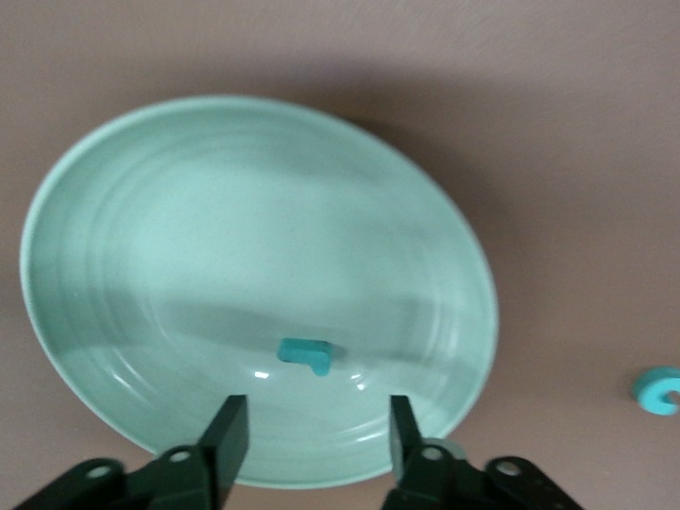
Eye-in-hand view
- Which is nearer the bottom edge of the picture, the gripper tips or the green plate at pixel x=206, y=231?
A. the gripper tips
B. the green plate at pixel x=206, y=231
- A
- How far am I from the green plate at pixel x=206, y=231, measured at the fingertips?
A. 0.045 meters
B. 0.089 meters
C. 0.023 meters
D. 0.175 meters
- B
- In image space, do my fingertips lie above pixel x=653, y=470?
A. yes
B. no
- A
